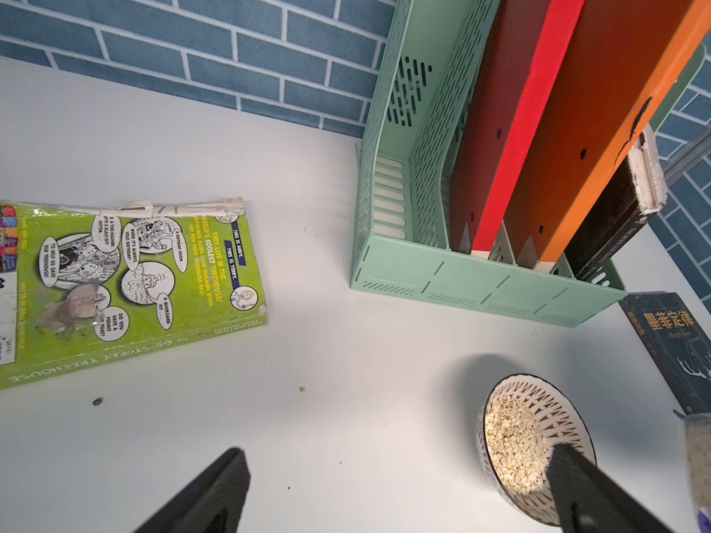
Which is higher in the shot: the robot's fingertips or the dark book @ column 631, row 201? the dark book @ column 631, row 201
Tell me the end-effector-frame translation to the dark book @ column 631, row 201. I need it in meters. 0.203 right; 0.017 up; 0.207 forward
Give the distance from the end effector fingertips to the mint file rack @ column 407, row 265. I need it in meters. 0.239
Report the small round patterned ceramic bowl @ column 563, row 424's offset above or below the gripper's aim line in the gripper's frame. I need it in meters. 0.165 down
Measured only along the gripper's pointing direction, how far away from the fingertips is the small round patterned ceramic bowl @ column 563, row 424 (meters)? 0.141
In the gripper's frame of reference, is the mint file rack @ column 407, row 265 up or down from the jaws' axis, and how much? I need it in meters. 0.054 down
